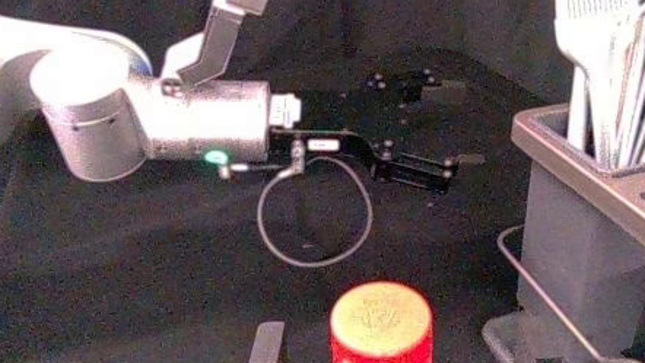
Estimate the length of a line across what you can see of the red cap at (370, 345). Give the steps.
Real span ≈ 2.7 cm
Endpoints: (331, 345), (431, 345)
Span in pixels = 431 - 331 = 100 px
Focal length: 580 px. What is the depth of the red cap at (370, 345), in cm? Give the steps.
Depth = focal length × real span / span in pixels = 580 × 2.7 / 100 = 15.7 cm
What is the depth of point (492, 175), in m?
0.559
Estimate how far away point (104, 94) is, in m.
0.357
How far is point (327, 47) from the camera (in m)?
0.849
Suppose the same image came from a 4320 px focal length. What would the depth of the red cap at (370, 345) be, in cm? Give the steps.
Depth = focal length × real span / span in pixels = 4320 × 2.7 / 100 = 116.6 cm
